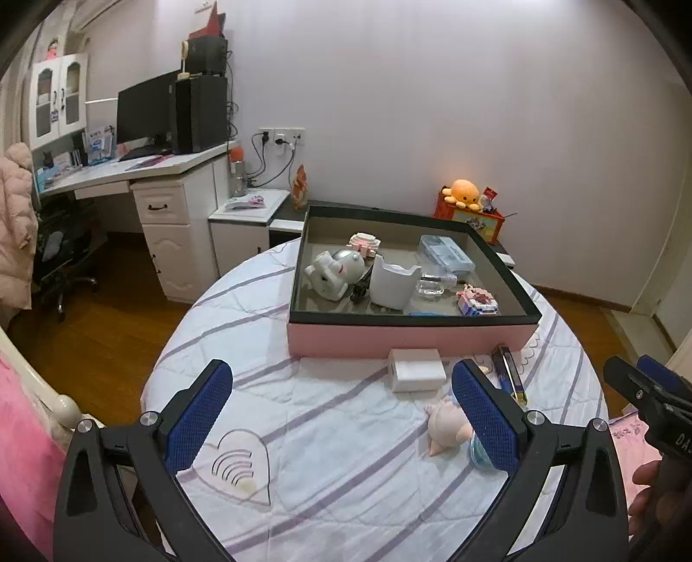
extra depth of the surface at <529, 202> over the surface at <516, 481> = 119.9 cm
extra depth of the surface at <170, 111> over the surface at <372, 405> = 59.2 cm
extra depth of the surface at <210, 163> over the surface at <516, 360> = 73.7 cm
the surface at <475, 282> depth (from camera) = 37.3 cm
